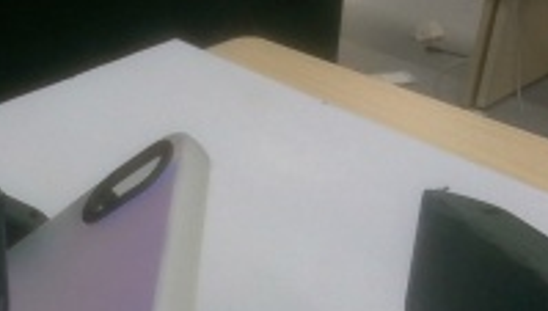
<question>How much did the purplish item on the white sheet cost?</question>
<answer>I can't tell its price from a photo.</answer>
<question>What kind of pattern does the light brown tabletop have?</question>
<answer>Pale wood grain</answer>
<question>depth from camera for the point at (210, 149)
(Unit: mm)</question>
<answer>approx. 433 mm</answer>
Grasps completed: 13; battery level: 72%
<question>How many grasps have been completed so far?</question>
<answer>So far, 13 grasps have been completed.</answer>
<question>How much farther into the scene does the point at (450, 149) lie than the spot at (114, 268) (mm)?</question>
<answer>approx. 345 mm</answer>
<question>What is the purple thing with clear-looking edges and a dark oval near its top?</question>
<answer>It looks like a phone case with a camera cutout.</answer>
